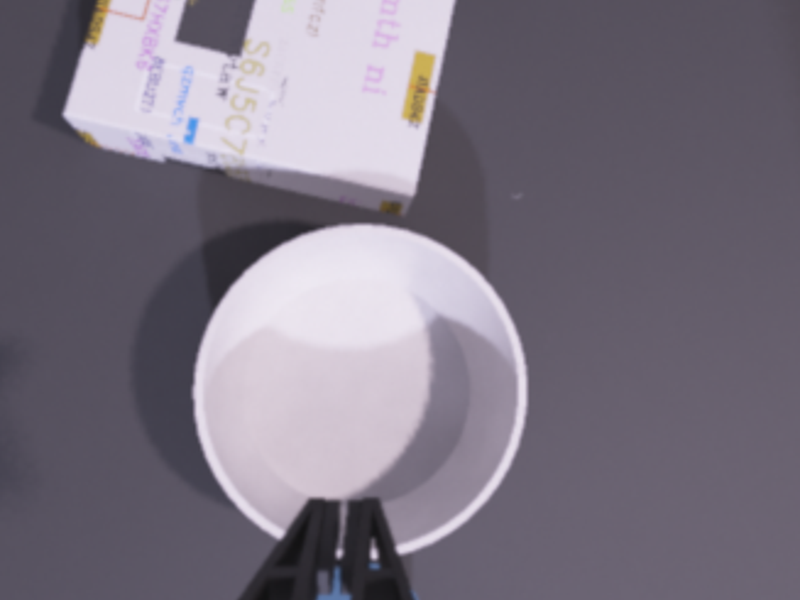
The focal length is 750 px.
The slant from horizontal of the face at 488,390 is 73°.
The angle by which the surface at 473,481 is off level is 82°.
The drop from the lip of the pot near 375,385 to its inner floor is 3.9 centimetres.
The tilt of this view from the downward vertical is 10°.
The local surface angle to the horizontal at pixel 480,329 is 77°.
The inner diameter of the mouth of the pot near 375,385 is 9.8 centimetres.
